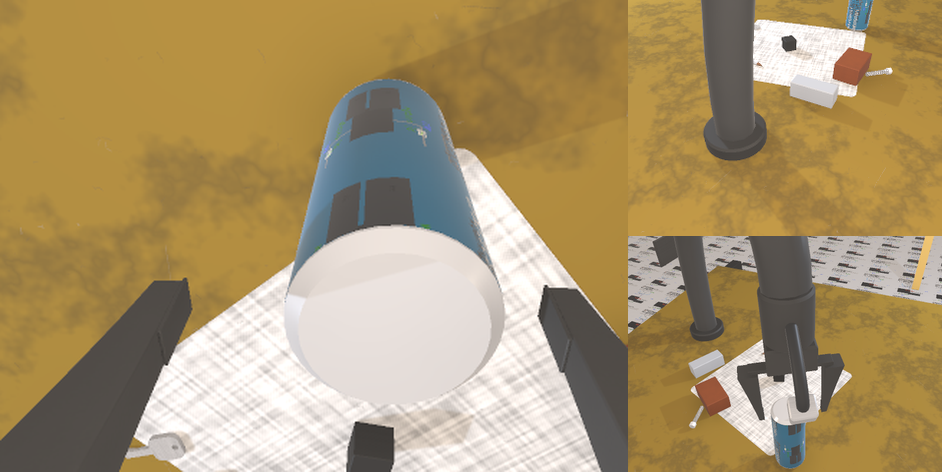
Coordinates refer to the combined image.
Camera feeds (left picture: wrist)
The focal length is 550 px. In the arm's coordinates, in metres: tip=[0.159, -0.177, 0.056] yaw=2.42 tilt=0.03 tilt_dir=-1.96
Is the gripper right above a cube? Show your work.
Cube: pixel (371, 448)
Going straight down, the gripper lands at: (371, 131)
Offset right in the picture ≈ 0.004 m
Offset up in the picture ≈ -0.187 m
Picture right, in the arm's axes = (cos(yaw), sin(yaw)) = (cos(2.42), sin(2.42)) = (-0.751, 0.661)
Picture up, in the arm's axes = (-sin(yaw), cos(yaw)) = (-0.661, -0.751)
Move = offset right × picture right + offset up × picture up = 0.004 × (-0.751, 0.661) + (-0.187) × (-0.661, -0.751) = (0.121, 0.143) m
Target = tip + move = (0.159, -0.177) + (0.121, 0.143) = (0.280, -0.034) m
Distance to move = √(0.121² + 0.143²) = 0.187 m
Lined up (within 0.02 m)? 0.187 ≥ 0.02, so no
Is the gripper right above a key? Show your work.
Key: pixel (162, 448)
Going straight down, the gripper lands at: (371, 131)
Offset right in the picture ≈ -0.125 m
Offset up in the picture ≈ -0.210 m
Picture right, in the arm's axes = (cos(yaw), sin(yaw)) = (cos(2.42), sin(2.42)) = (-0.751, 0.661)
Picture up, in the arm's axes = (-sin(yaw), cos(yaw)) = (-0.661, -0.751)
Move = offset right × picture right + offset up × picture up = -0.125 × (-0.751, 0.661) + (-0.210) × (-0.661, -0.751) = (0.233, 0.075) m
Target = tip + move = (0.159, -0.177) + (0.233, 0.075) = (0.392, -0.102) m
Distance to move = √(0.233² + 0.075²) = 0.245 m
Lined up (within 0.02 m)? 0.245 ≥ 0.02, so no
